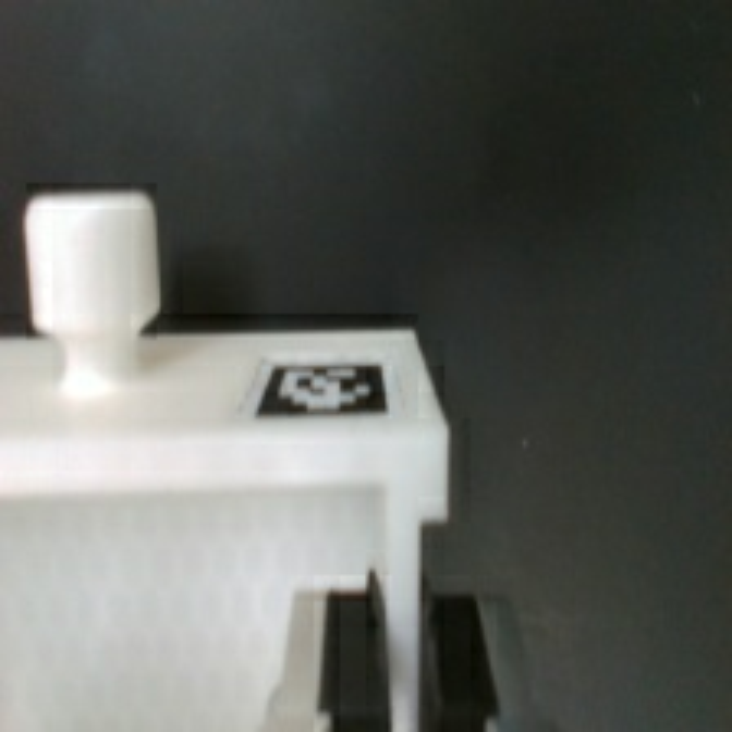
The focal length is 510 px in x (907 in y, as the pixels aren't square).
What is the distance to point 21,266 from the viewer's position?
0.118 metres

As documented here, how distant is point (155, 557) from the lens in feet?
0.387

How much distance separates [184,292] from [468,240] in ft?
0.219

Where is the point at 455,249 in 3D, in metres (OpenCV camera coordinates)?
(0.020, -0.015, 0.122)

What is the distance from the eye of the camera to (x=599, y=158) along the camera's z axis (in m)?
0.121

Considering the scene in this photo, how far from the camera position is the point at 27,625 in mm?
118

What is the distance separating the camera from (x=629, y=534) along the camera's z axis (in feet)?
0.428

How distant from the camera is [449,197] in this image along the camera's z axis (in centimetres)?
12.0

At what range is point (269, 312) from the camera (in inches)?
4.77

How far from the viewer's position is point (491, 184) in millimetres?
121

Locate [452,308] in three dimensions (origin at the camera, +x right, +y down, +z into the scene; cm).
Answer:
(1.9, -0.7, 12.3)

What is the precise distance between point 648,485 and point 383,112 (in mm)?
83

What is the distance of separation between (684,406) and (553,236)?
0.136 ft

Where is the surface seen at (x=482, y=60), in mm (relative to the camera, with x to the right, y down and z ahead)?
(25, -38, 118)

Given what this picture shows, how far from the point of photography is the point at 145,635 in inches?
4.72

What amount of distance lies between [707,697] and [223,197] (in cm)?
14.2

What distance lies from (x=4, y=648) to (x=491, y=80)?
134mm
